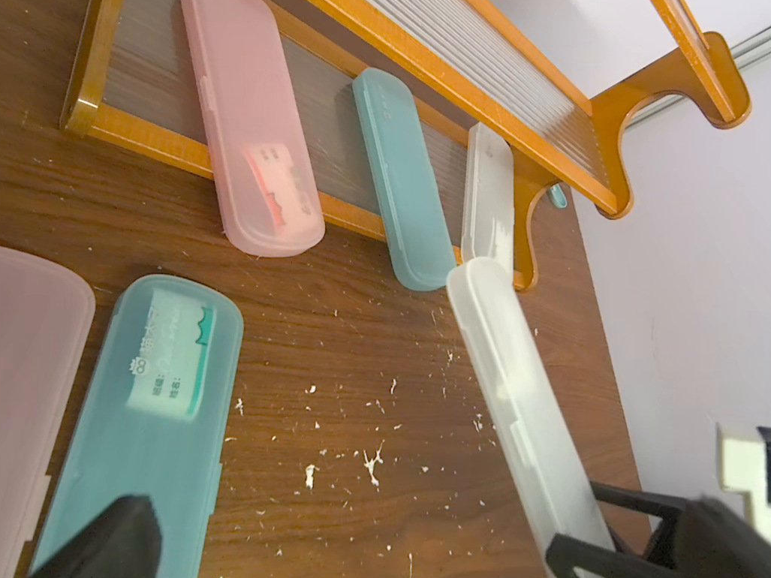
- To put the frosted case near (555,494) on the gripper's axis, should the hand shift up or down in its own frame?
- You'd move down.
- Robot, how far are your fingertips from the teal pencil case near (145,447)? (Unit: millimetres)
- That's about 242 millimetres.
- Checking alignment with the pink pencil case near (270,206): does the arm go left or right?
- Looks like left.
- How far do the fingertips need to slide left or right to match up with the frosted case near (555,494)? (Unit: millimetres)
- Probably 71 millimetres right.
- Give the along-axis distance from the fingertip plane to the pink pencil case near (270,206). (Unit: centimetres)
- About 26.2 centimetres along the axis.
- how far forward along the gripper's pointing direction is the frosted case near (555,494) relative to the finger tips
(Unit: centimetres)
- 13.6 centimetres ahead.
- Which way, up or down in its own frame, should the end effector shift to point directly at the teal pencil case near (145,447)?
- It's down.
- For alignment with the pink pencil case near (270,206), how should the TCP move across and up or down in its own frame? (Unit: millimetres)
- Shift 116 millimetres left and 66 millimetres down.
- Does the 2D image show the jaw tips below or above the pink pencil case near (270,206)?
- In the 2D image, the jaw tips are below the pink pencil case near (270,206).
